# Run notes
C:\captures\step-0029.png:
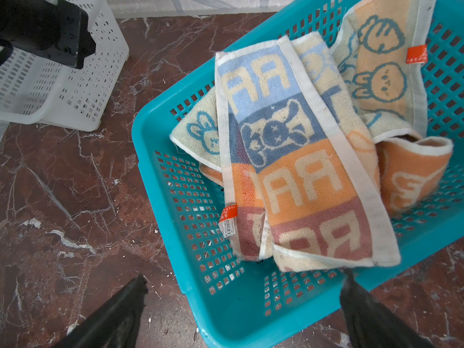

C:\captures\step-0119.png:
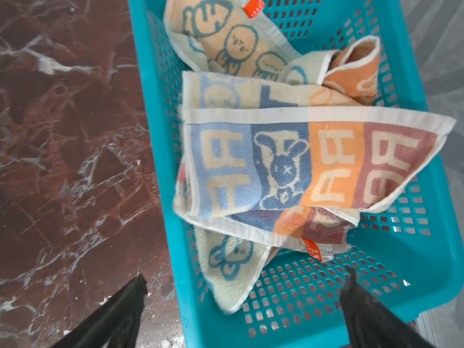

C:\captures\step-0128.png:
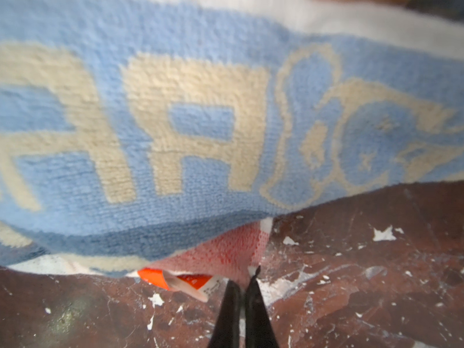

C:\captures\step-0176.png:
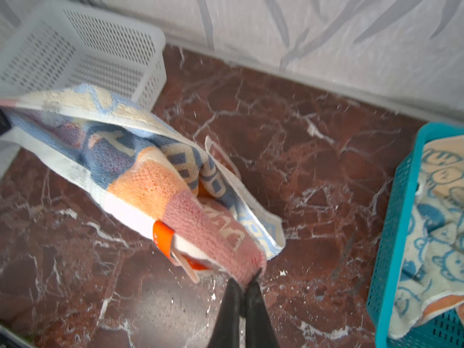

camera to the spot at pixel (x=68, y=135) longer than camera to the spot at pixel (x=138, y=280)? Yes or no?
No
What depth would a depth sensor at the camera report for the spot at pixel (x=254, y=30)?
449 mm
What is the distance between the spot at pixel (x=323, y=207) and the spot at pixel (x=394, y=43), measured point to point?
315 mm
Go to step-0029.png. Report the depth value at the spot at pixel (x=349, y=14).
247 mm
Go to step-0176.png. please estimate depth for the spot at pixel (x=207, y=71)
510 mm
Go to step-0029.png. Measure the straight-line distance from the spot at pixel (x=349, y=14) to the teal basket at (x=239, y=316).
352 mm
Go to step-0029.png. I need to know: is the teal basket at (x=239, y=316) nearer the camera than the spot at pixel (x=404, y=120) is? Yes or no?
Yes
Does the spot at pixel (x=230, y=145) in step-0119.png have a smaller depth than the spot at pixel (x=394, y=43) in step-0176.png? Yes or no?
Yes
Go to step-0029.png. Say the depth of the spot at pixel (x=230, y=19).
395 mm
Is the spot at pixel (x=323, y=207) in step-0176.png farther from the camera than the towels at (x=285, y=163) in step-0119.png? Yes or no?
Yes
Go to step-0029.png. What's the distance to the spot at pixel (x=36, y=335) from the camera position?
325 mm
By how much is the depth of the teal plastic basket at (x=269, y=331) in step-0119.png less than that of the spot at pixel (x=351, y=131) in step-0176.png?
261 mm
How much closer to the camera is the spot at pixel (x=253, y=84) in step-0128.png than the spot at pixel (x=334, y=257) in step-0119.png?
189 mm
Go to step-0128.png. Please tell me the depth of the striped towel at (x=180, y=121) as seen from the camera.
53 mm
